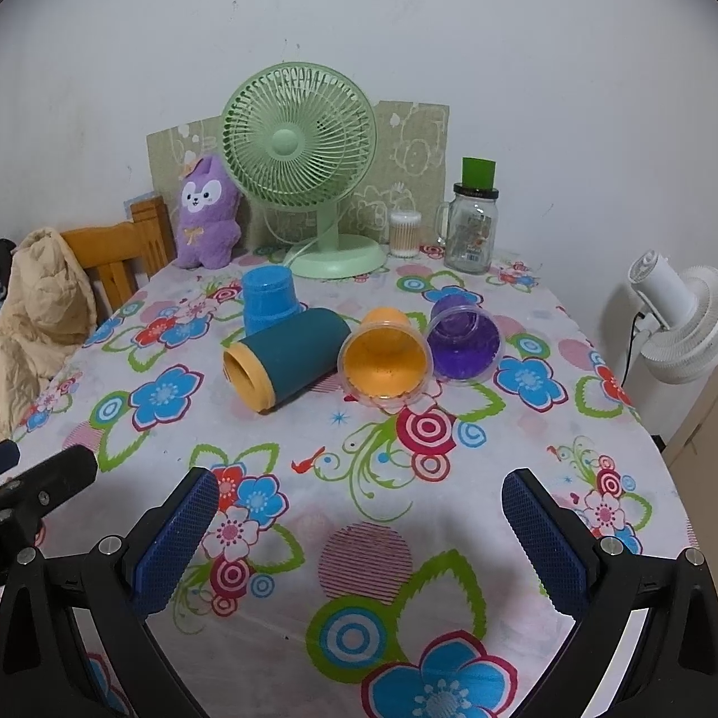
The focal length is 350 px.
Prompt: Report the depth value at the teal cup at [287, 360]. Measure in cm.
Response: 28.0

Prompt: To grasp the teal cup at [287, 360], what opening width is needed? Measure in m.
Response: 0.064

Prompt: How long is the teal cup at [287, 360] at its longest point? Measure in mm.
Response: 122

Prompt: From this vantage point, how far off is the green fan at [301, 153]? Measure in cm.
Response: 35.9

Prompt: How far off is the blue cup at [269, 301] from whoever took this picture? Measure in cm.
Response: 32.6

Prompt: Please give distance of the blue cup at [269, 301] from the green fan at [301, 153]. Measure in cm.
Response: 20.5

